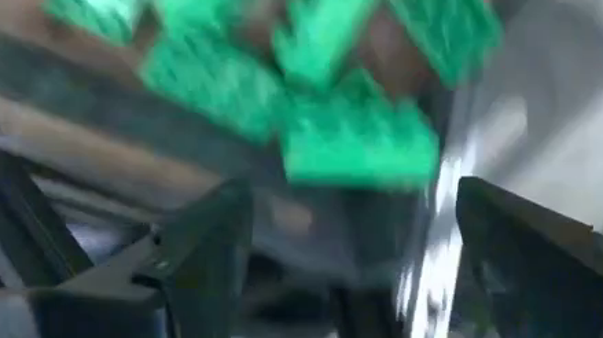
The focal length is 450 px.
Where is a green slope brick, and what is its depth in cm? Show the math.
Location: (208, 76)
Endpoints: (153, 49), (281, 113)
Size in the image = sqrt((281 - 153)^2 + (113 - 49)^2) = 143 px
True size ≈ 6.3 cm
Distance = focal length * true size / size in the image = 450 * 6.3 / 143 = 19.8 cm
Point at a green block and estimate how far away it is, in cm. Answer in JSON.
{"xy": [447, 15], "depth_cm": 19.6}
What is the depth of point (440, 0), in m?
0.19
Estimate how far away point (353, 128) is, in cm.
19.8
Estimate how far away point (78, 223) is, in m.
0.25
